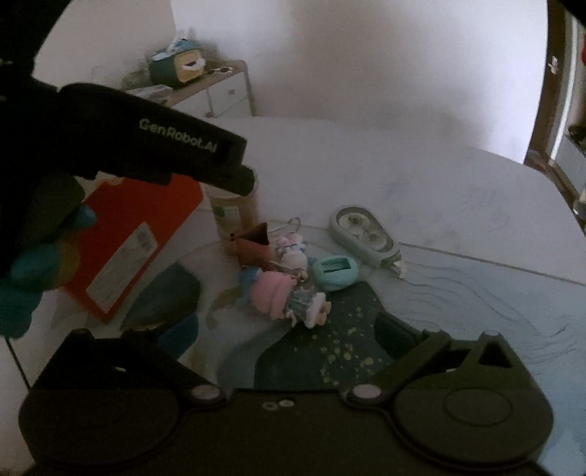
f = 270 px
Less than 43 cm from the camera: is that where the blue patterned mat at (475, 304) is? Yes.
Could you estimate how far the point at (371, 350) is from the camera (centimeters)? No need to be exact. ~18 cm.
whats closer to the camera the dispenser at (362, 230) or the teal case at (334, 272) The teal case.
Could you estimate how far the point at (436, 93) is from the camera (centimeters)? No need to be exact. ~81 cm.
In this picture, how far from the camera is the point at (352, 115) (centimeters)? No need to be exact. ~102 cm.
